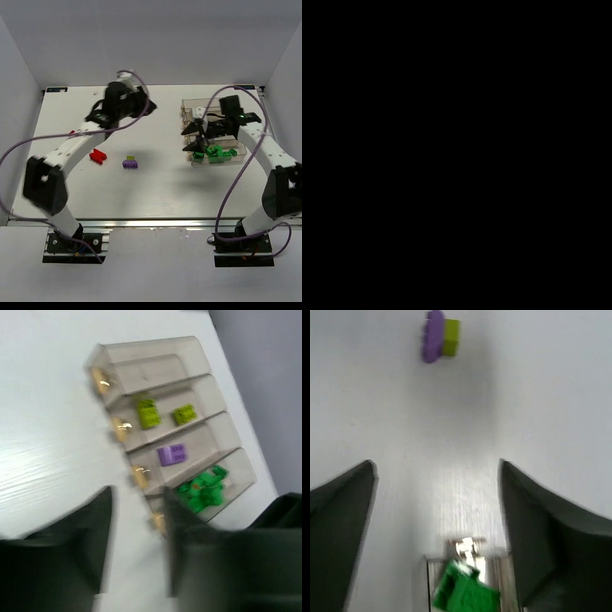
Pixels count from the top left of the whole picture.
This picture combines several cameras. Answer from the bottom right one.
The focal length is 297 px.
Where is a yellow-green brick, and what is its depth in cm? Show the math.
Pixel: (450, 336)
Opposite edges: (450, 356), (453, 318)
Apparent size = √((453 − 450)² + (356 − 318)²) = 38 px
Actual size ≈ 4.6 cm
Depth = focal length × actual size ÷ apparent size = 297 × 4.6 ÷ 38 = 36.0 cm
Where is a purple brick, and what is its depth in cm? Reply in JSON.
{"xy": [432, 334], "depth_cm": 35.6}
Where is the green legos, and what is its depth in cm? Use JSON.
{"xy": [464, 593], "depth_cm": 25.9}
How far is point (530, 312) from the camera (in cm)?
42.3
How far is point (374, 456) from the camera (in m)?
0.34
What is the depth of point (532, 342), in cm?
40.7
